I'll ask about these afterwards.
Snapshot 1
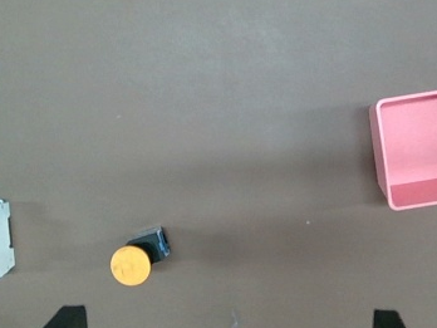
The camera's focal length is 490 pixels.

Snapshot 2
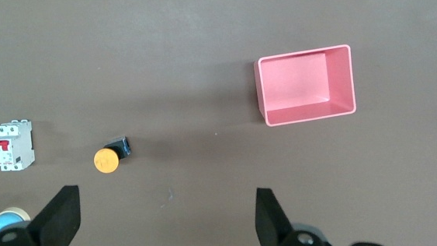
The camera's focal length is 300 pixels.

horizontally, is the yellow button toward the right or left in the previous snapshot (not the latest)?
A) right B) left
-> B)
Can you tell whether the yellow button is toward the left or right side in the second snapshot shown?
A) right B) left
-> B)
